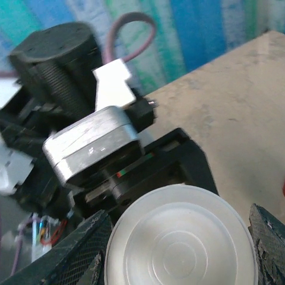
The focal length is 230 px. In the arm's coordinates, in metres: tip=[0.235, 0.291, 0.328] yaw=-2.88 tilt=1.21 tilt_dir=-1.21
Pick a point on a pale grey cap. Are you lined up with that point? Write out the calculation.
Pale grey cap: pixel (180, 237)
Where the gripper would land if lowered vertically: (180, 220)
Error right in the image ≈ 0.002 m
Error up in the image ≈ -0.009 m
Image right, in the arm's axes = (cos(yaw), sin(yaw)) = (cos(-2.88), sin(-2.88)) = (-0.966, -0.259)
Image up, in the arm's axes = (-sin(yaw), cos(yaw)) = (0.259, -0.966)
Move = error right * image right + error up * image up = 0.002 * (-0.966, -0.259) + (-0.009) * (0.259, -0.966) = (-0.004, 0.008) m
New position = tip + move = (0.235, 0.291) + (-0.004, 0.008) = (0.231, 0.299) m
Distance to move = sqrt((-0.004)^2 + 0.008^2) = 0.009 m
Lined up (within 0.02 m)? 0.009 < 0.02, so yes
